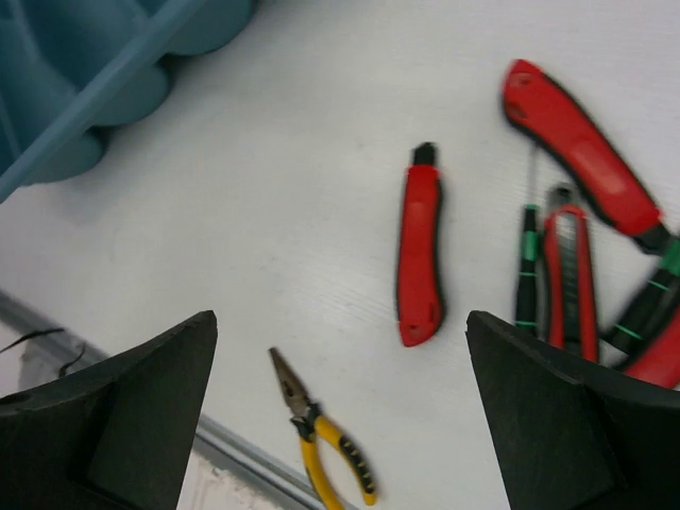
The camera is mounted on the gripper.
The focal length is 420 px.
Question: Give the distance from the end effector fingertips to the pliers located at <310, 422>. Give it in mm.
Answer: 258 millimeters

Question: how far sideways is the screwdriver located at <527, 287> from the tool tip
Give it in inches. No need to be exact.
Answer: 5 inches to the right

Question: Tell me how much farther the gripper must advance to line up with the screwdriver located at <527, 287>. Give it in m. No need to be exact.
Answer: 0.10 meters

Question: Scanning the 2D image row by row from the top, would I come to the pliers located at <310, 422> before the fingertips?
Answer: no

